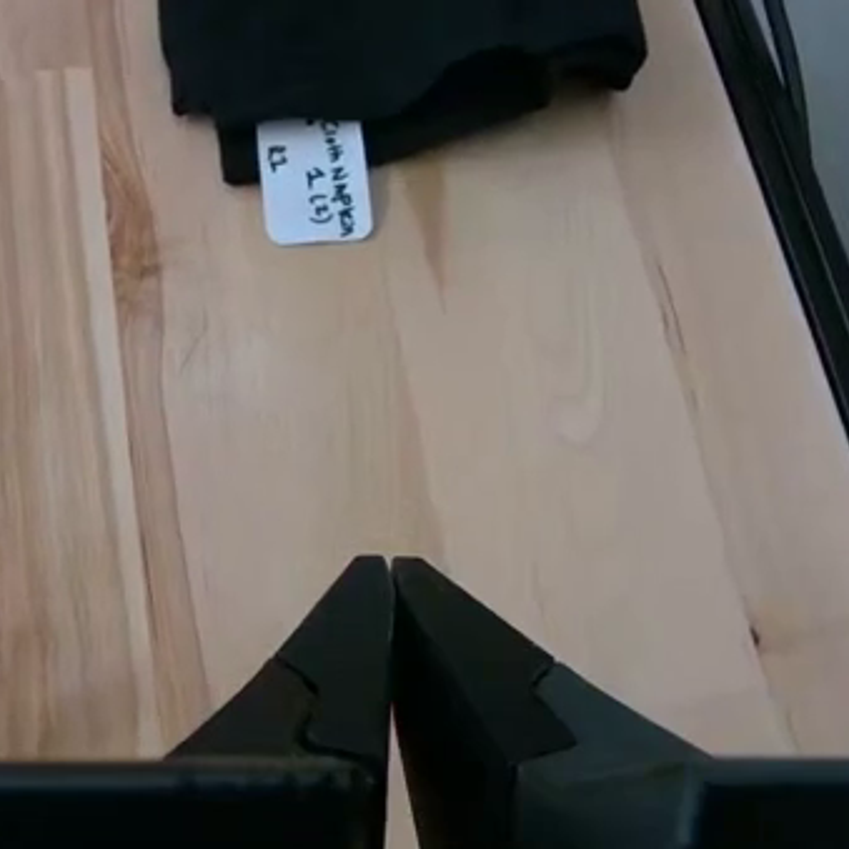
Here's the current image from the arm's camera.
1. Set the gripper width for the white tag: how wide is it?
1.4in
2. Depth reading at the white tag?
10.7in
